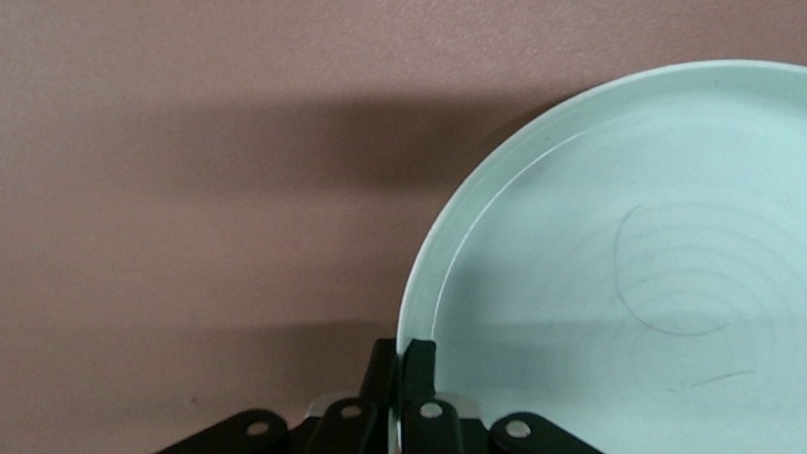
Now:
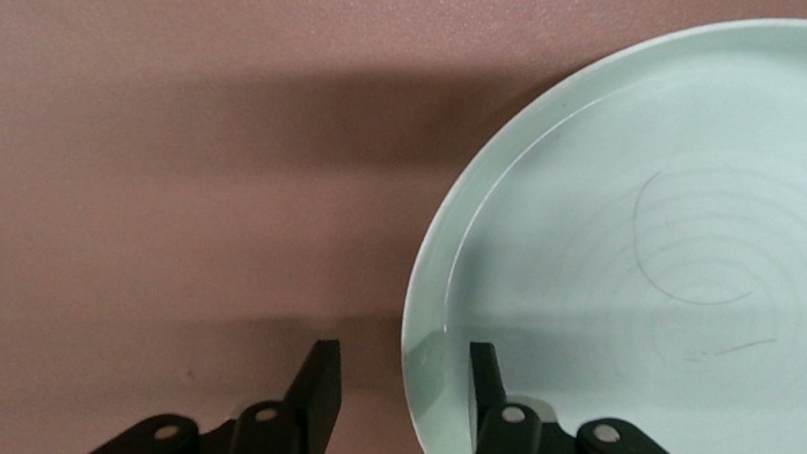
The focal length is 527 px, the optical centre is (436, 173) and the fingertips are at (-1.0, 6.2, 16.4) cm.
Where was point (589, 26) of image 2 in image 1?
[578, 65]
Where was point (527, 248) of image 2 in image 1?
[513, 274]
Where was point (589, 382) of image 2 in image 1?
[572, 409]
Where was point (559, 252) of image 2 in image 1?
[544, 280]
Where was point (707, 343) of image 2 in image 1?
[685, 374]
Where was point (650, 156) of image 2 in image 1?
[631, 189]
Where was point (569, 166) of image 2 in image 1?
[558, 194]
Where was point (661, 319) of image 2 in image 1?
[641, 349]
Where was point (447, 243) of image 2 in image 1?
[438, 263]
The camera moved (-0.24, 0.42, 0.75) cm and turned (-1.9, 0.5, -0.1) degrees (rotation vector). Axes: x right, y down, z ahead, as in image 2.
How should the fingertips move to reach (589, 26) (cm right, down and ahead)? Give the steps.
Match in image 1: (578, 65)
Lens distortion: small
With the camera's turn undone = (578, 65) rotated by (1.9, -0.5, 0.1) degrees = (574, 47)
Disparity in y = 47 - 26 = 21 px
Pixels from centre = 47 - 173 = -126 px
Depth = (focal length × move down - pixels from centre × move ahead) / disparity = (527 × 0.42 - (-126) × 0.75) / 21 = (221.34 - (-94.5)) / 21 = 315.84 / 21 = 15.0 cm
Right of the camera = (x - centre x) × depth / focal length = (589 - 436) × 15.0 / 527 = 4.4 cm
Down from the camera = (y - centre y) × depth / focal length = (26 - 173) × 15.0 / 527 = -4.2 cm
Offset = (right, down, depth) - fingertips = (4.4, -4.2, 15.0) - (-1.0, 6.2, 16.4) = (5.4, -10.4, -1.4) cm
Would the fingertips close on that exact spot? no
